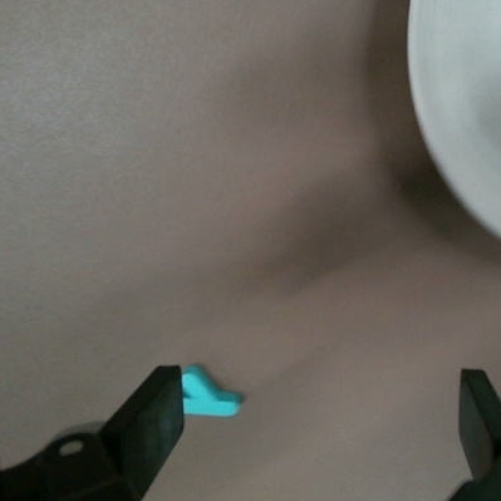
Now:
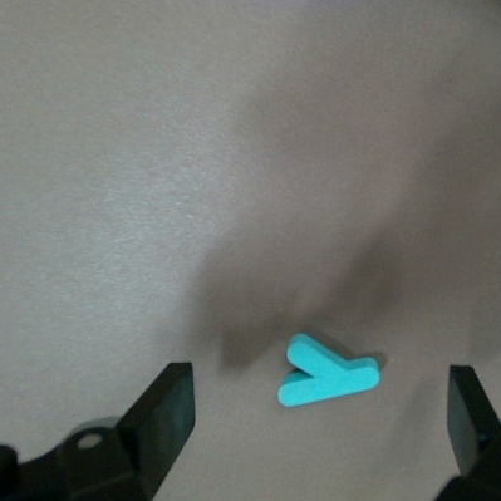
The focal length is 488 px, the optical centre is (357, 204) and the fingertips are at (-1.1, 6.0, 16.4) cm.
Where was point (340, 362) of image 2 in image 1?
[213, 393]
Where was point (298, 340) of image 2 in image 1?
[191, 372]
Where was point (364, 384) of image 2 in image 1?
[225, 412]
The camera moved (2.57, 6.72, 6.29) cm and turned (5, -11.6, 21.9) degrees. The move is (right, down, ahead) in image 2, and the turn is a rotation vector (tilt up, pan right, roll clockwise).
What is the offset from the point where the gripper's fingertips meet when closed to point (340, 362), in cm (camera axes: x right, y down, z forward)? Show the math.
In image 1: (213, 393)
Lens distortion: small
With the camera's turn undone = (213, 393) rotated by (-5, 11.6, -21.9) degrees = (399, 461)
Disparity in y = 461 − 362 = 99 px
Pixels from centre = 461 − 204 = 257 px
Depth = (focal length × move down − pixels from centre × move ahead) ÷ disparity = (488 × 6.72 − 257 × 6.29) ÷ 99 = (3279.36 − 1616.53) ÷ 99 = 1662.83 ÷ 99 = 16.8 cm
Right of the camera = (x − centre x) × depth ÷ focal length = (340 − 357) × 16.8 ÷ 488 = -0.6 cm
Down from the camera = (y − centre y) × depth ÷ focal length = (362 − 204) × 16.8 ÷ 488 = 5.4 cm
From the fingertips = (right, down, depth) − fingertips = (-0.6, 5.4, 16.8) − (-1.1, 6.0, 16.4) = (0.5, -0.6, 0.4) cm
Between the fingers? yes
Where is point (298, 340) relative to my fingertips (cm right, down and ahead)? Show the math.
In image 1: (191, 372)
Lens distortion: small
With the camera's turn undone = (191, 372) rotated by (-5, 11.6, -21.9) degrees = (371, 446)
Disparity in y = 446 − 340 = 106 px
Pixels from centre = 446 − 204 = 242 px
Depth = (focal length × move down − pixels from centre × move ahead) ÷ disparity = (488 × 6.72 − 242 × 6.29) ÷ 106 = (3279.36 − 1522.18) ÷ 106 = 1757.18 ÷ 106 = 16.6 cm
Right of the camera = (x − centre x) × depth ÷ focal length = (298 − 357) × 16.6 ÷ 488 = -2.0 cm
Down from the camera = (y − centre y) × depth ÷ focal length = (340 − 204) × 16.6 ÷ 488 = 4.6 cm
From the fingertips = (right, down, depth) − fingertips = (-2.0, 4.6, 16.6) − (-1.1, 6.0, 16.4) = (-0.9, -1.4, 0.2) cm
Between the fingers? maybe
